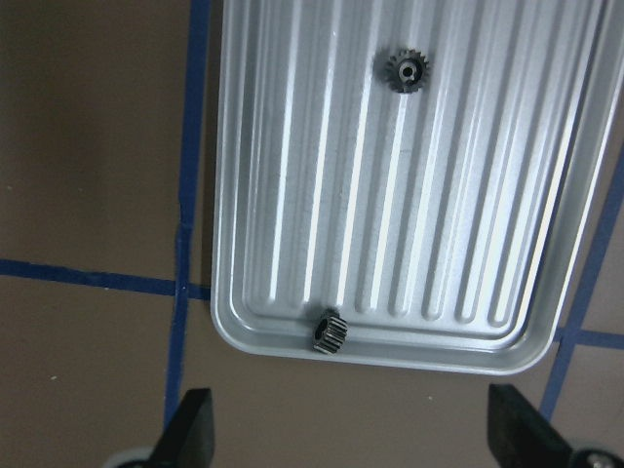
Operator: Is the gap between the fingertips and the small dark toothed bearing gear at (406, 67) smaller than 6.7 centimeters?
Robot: No
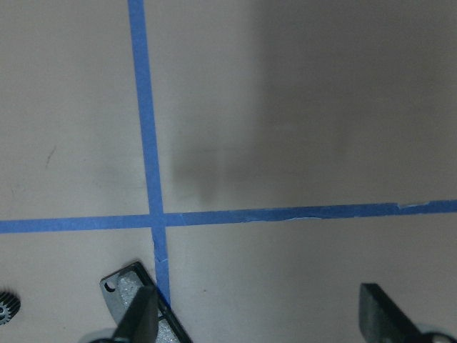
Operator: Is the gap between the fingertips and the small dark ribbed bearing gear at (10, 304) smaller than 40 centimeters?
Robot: Yes
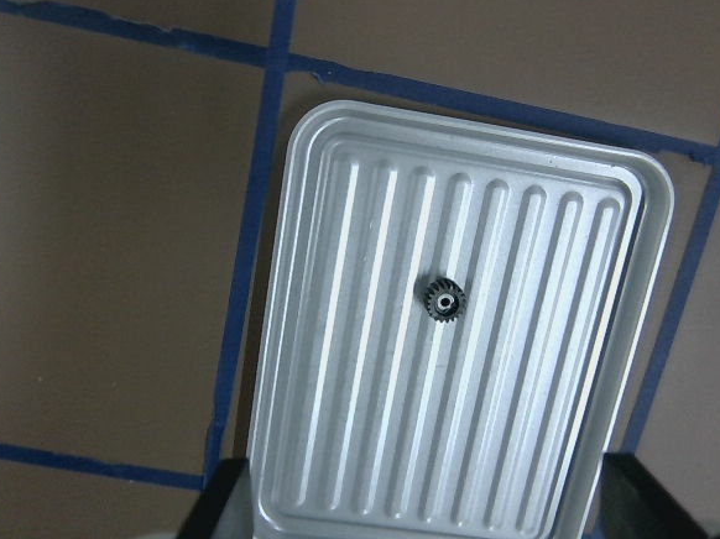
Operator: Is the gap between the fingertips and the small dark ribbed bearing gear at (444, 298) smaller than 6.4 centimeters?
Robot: No
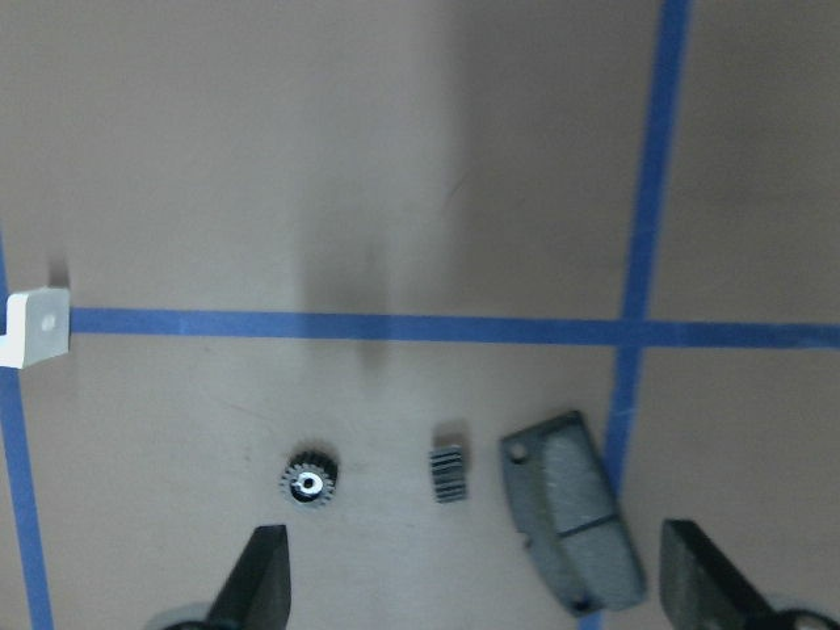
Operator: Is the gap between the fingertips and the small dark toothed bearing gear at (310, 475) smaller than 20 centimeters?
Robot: Yes
